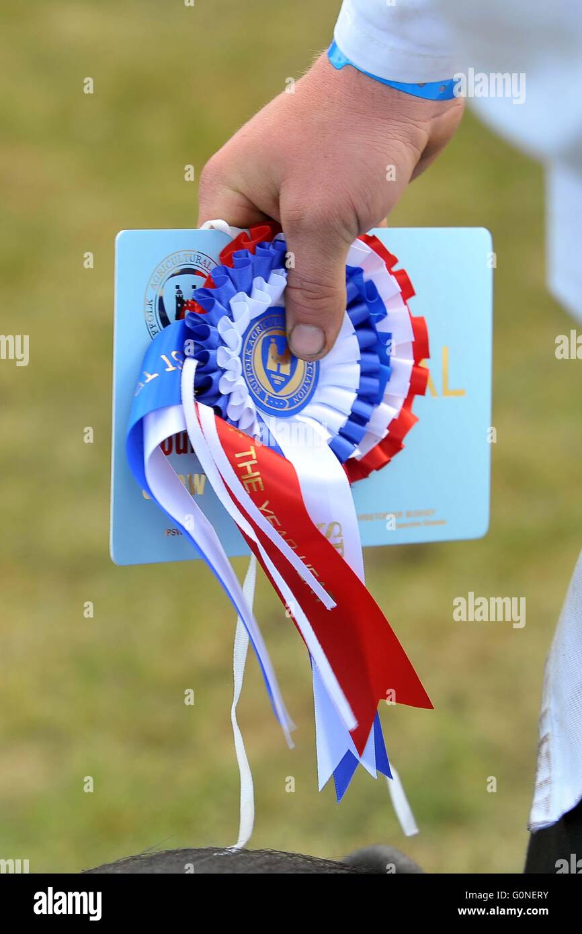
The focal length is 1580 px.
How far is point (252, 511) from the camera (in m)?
0.846
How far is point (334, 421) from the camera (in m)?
0.913
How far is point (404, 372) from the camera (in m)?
0.932
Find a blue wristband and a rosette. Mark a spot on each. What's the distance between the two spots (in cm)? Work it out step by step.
Blue wristband: at (407, 89), depth ≈ 79.5 cm
Rosette: at (295, 464), depth ≈ 86.4 cm
Difference across the image ≈ 19.7 cm
Depth difference = 86.4 - 79.5 = 6.9 cm
Straight-line distance = √(difference across the image² + depth difference²) = √(19.7² + 6.9²) = 20.9 cm
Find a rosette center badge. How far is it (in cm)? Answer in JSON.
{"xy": [275, 368], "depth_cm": 89.5}
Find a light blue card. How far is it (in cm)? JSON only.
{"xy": [433, 443], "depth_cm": 95.6}
